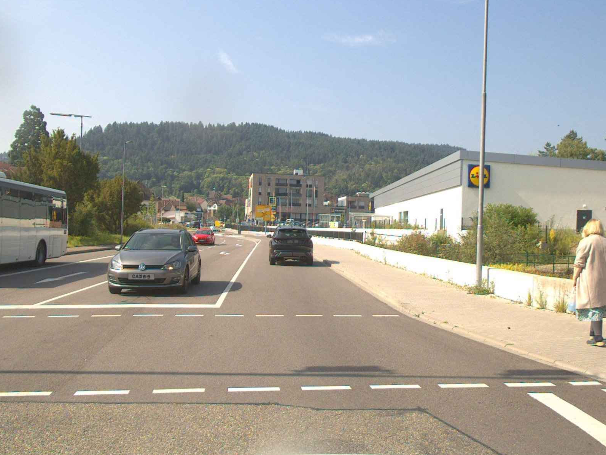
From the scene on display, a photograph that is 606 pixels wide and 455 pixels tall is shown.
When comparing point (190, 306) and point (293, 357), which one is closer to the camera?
point (293, 357)

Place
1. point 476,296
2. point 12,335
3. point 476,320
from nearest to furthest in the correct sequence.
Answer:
1. point 12,335
2. point 476,320
3. point 476,296

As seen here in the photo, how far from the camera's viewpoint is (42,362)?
7.16 metres

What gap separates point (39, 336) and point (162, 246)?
8.42 meters

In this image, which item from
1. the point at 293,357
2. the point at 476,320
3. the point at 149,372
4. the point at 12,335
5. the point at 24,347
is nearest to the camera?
the point at 149,372

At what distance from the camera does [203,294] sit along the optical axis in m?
14.2

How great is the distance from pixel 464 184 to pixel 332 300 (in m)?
44.8

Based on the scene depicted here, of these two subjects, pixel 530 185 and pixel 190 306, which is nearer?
pixel 190 306

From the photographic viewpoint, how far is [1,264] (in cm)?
2062

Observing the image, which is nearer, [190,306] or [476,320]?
[476,320]

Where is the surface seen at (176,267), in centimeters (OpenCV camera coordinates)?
(-289, 87, 1420)

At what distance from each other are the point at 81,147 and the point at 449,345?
169 ft

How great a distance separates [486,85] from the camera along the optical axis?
14561 mm

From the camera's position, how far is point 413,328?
959cm

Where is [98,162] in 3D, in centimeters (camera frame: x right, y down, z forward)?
(-1495, -455, 4562)

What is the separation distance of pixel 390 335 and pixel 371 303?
12.6ft

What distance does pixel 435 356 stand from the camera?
24.4ft

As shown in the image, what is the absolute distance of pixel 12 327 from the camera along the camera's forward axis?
9514mm

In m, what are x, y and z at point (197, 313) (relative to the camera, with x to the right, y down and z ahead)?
(-1.88, 1.47, 11.12)

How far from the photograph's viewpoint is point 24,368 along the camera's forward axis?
681cm

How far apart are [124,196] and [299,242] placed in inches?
1493

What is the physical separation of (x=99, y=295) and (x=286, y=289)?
4519 millimetres

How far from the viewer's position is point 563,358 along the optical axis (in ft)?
24.3
